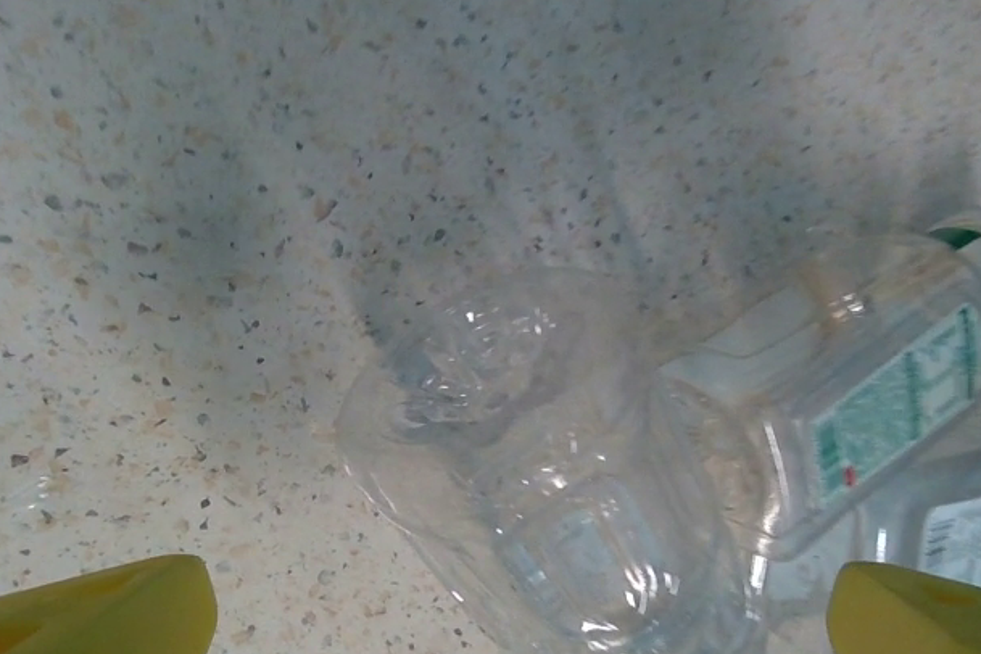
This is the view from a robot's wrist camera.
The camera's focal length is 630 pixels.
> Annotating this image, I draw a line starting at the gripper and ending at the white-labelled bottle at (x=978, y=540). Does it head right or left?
Right.
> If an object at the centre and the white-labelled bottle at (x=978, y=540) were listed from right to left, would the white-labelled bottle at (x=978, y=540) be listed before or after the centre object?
Before.
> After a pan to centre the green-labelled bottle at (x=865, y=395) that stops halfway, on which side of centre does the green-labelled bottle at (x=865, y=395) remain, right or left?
Right.
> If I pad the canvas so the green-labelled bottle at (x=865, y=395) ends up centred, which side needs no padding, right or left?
Left.
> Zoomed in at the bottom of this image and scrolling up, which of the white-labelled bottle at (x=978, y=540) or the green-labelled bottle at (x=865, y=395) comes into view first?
The white-labelled bottle.
